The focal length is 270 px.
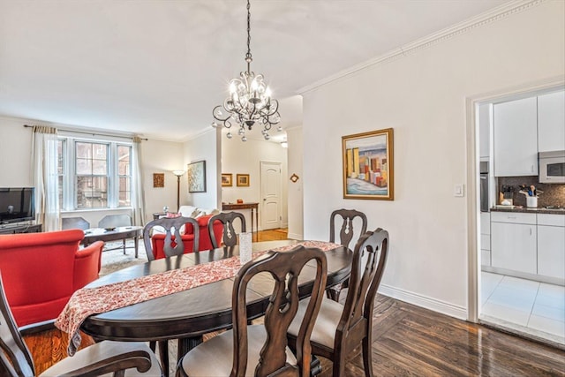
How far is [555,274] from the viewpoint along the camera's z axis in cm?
312

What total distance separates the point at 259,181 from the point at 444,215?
550cm

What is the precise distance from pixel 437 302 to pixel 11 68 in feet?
17.5

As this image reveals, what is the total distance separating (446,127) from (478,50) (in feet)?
2.24

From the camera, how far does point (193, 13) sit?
2217 millimetres

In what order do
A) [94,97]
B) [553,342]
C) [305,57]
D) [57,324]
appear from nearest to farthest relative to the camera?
[57,324], [553,342], [305,57], [94,97]

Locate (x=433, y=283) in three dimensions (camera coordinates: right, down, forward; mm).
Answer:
(1486, 936, 2639)

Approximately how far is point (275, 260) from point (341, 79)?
308 centimetres

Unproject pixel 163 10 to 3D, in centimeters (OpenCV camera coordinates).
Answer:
(-96, -144, 217)

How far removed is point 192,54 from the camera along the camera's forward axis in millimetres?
2889

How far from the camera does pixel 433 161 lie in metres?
2.64

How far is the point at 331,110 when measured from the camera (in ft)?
11.7

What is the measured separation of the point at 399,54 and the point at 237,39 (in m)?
1.70

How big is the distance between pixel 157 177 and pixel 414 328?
22.3ft

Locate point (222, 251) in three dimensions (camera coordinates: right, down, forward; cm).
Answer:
(-51, 53, 228)

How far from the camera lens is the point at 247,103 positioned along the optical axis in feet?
7.71

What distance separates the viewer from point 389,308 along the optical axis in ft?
8.86

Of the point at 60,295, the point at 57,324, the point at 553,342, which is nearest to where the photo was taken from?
the point at 57,324

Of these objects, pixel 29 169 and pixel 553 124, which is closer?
pixel 553 124

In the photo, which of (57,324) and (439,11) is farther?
(439,11)

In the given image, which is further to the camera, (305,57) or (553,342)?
(305,57)

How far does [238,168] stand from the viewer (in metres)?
7.15

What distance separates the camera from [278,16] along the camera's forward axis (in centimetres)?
227
